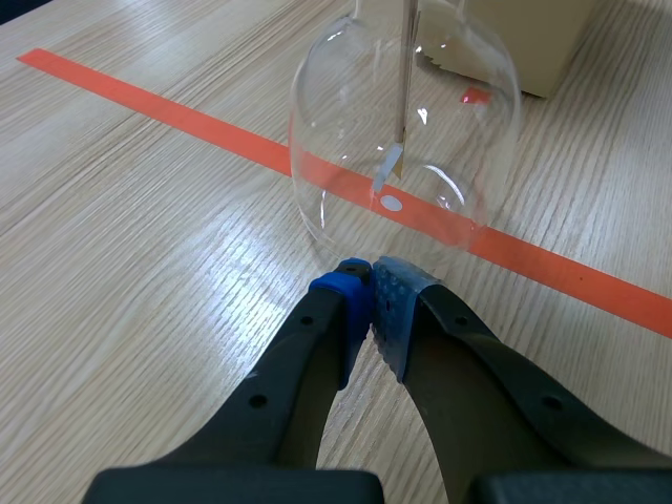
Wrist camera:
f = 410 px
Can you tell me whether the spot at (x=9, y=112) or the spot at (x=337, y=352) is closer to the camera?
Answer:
spot at (x=337, y=352)
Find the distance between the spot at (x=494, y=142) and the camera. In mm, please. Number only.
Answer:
242
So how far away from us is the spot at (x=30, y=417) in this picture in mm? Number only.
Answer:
159
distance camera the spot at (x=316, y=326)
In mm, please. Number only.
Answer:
104
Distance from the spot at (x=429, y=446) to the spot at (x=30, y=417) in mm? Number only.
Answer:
153
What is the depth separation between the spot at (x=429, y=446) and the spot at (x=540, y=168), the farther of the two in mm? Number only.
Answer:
79
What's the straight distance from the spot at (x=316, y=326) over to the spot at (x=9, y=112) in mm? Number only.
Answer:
291
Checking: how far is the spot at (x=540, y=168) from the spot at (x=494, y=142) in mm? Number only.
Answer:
31
